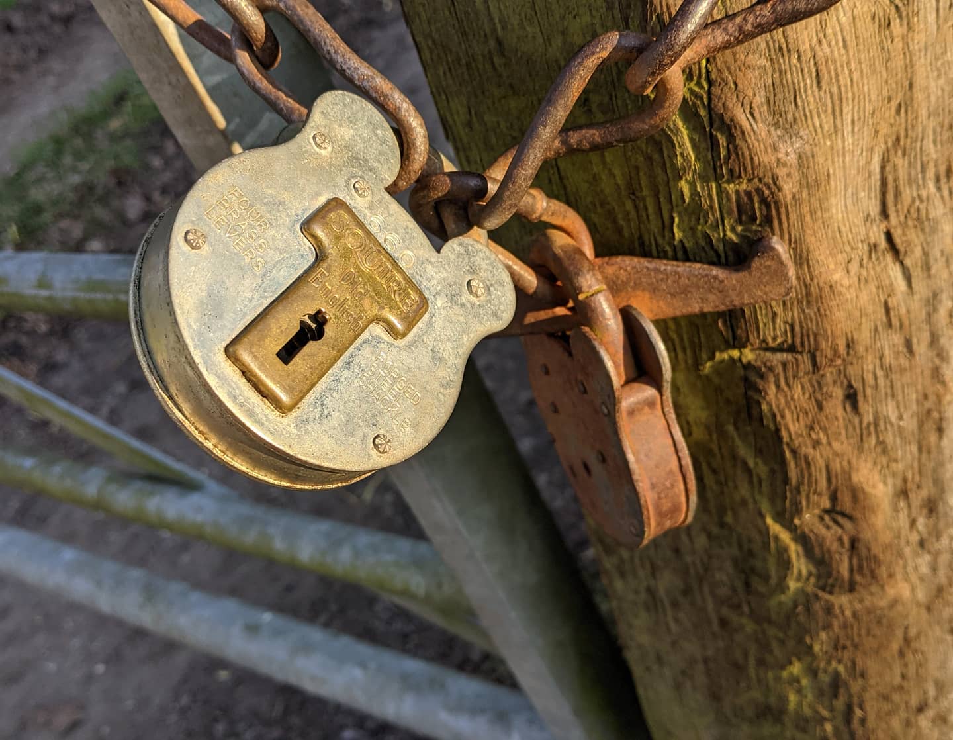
Seen from the camera, the brass padlock at (310, 306) lies at a depth of 9.0 inches.
Looking at the point at (241, 101) and the point at (842, 85), what sits nearer the lens is the point at (842, 85).
A string stretched from the brass padlock at (310, 306) to the point at (842, 85) would measure 4.2 inches.
Along the camera's viewing axis, the point at (734, 153) is 9.2 inches out.
